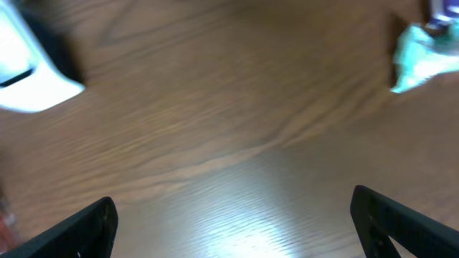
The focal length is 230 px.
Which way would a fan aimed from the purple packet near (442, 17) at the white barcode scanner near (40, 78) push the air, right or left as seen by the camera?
left
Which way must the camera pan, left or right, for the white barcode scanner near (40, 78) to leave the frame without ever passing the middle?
right
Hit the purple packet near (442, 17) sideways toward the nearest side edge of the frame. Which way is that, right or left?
right
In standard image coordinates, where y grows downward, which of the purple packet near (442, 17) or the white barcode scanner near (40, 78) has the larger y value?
the white barcode scanner
